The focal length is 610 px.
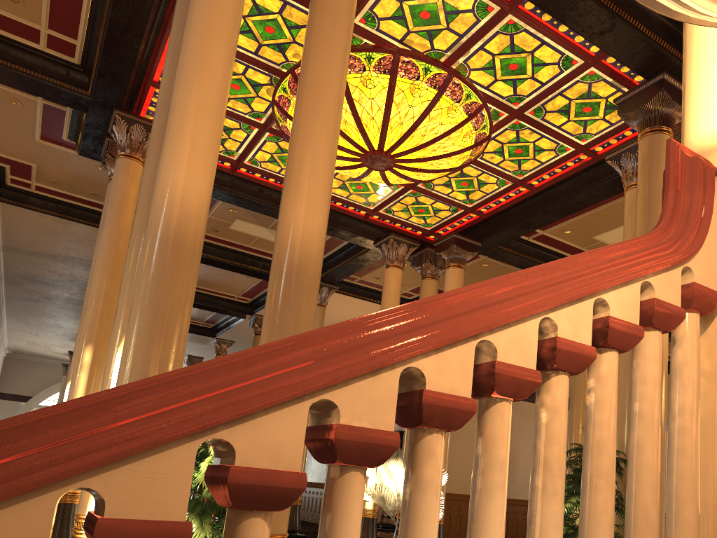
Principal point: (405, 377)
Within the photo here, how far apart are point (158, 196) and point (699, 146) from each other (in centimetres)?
324

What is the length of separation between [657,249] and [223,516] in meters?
3.86

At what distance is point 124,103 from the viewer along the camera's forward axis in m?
8.01

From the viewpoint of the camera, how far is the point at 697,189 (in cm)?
134

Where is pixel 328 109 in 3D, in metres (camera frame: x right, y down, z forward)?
(-0.59, -1.92, 4.38)

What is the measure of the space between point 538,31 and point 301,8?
253 cm

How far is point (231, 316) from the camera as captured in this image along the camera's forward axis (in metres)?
19.0

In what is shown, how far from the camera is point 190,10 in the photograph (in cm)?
402

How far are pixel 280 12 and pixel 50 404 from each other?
29.6 meters

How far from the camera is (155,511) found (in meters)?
0.67

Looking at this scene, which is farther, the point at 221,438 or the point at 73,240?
the point at 73,240

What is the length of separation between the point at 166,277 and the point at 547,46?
522 centimetres

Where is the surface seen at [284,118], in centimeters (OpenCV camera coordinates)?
(-167, -344, 808)

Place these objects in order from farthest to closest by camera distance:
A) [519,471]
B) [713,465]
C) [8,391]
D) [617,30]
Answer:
[8,391]
[519,471]
[617,30]
[713,465]

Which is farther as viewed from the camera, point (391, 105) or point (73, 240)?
point (73, 240)

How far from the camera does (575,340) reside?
3.48 feet

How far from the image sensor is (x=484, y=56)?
6933 millimetres

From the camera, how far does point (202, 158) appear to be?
3.85 meters

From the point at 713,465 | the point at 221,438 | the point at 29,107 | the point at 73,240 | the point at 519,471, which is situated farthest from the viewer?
the point at 519,471

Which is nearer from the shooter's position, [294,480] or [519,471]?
[294,480]

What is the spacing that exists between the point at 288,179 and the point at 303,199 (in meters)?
0.22

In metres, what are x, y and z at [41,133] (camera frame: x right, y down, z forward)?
(-5.70, -3.77, 9.42)

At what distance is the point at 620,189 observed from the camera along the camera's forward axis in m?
8.99
